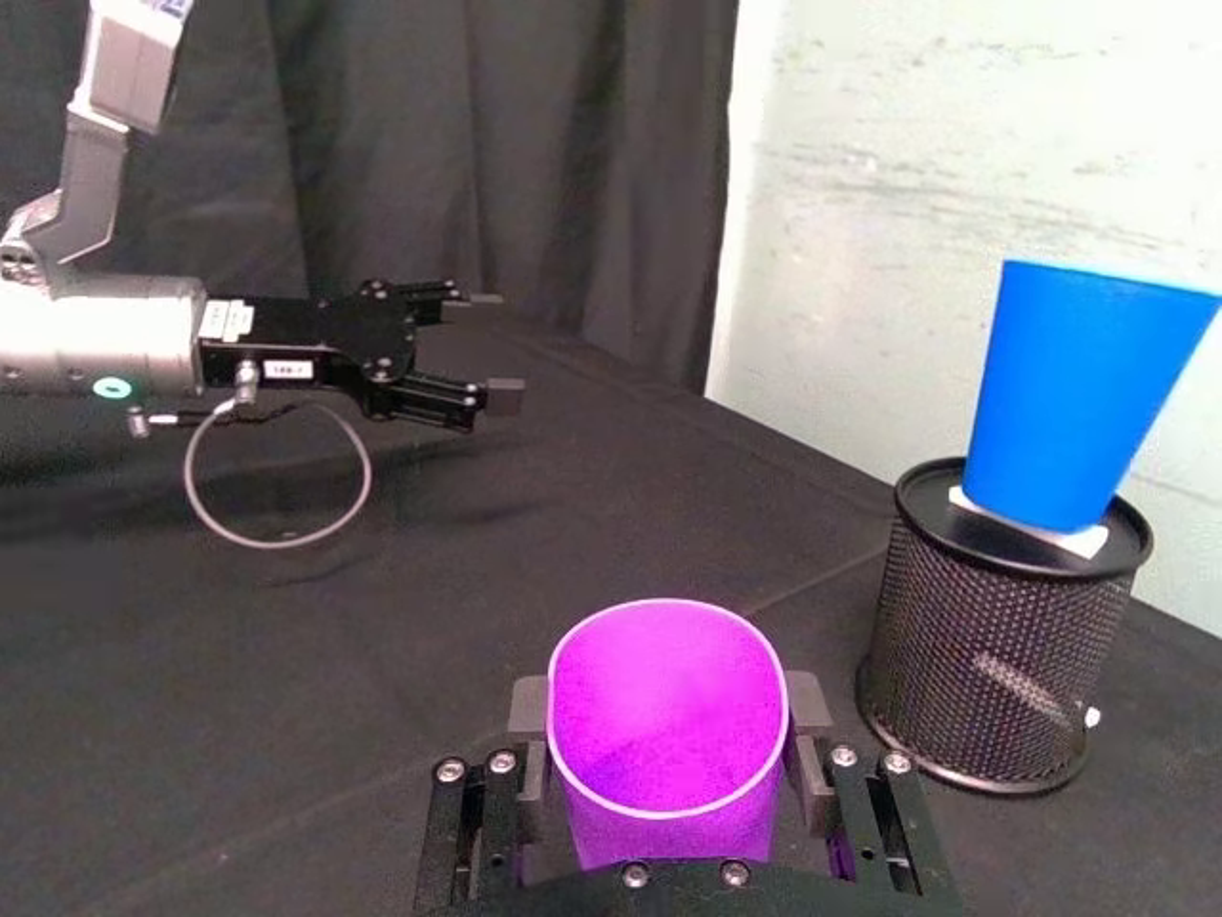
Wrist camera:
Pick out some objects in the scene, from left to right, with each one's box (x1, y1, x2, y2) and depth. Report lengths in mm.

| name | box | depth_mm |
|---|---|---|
| black mesh pencil holder | [857, 458, 1153, 795] | 249 |
| blue cup | [964, 262, 1220, 533] | 225 |

